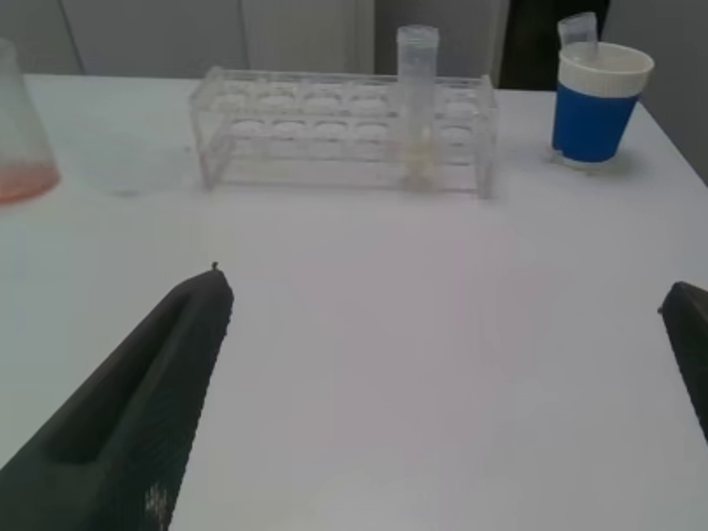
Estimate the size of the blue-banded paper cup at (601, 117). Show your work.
Physical size ~ 10.4 cm
Opposite edges: (597, 163), (608, 45)
Apparent size = sqrt((608 - 597)**2 + (163 - 45)**2) = 119 px
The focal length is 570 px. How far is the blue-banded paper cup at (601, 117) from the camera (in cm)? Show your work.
Distance from the camera = focal length * physical size / apparent size = 570 * 10.4 / 119 = 49.8 cm
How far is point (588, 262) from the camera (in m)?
0.41
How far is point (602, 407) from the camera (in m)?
0.31
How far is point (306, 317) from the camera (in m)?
0.36
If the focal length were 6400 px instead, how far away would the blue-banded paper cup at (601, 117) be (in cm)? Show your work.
Distance from the camera = focal length * physical size / apparent size = 6400 * 10.4 / 119 = 559.3 cm
